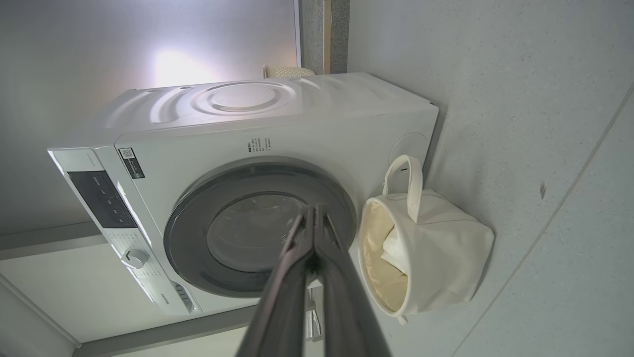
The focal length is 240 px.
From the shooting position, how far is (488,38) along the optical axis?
47.2 cm

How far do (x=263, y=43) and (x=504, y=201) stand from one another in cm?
126.2

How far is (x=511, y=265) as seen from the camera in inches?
19.16

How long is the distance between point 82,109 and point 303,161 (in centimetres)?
132.0

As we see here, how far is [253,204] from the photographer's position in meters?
0.61

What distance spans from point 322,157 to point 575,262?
48.9 cm

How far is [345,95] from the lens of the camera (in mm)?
688

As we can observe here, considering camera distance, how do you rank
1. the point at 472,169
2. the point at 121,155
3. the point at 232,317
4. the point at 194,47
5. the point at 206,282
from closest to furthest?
the point at 121,155 < the point at 472,169 < the point at 206,282 < the point at 194,47 < the point at 232,317

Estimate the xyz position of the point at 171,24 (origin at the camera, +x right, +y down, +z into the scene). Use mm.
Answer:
(-669, -717, 1110)

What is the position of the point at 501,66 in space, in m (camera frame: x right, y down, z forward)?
(0.357, -0.215, 0.457)

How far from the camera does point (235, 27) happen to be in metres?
1.19

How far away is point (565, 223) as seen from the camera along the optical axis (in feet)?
1.25

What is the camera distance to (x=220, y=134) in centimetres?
48.3

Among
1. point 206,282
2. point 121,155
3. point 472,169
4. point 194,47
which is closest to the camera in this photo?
point 121,155

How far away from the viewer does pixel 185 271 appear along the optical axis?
61.5 cm

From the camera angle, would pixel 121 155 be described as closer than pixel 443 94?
Yes

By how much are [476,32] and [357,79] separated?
416mm

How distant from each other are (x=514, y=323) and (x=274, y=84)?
34.14 inches

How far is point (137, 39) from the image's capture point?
1100mm

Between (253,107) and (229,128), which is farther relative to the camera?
(253,107)

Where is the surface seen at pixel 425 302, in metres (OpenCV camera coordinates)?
(0.248, 0.280, 0.546)

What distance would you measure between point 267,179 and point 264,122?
4.73 inches
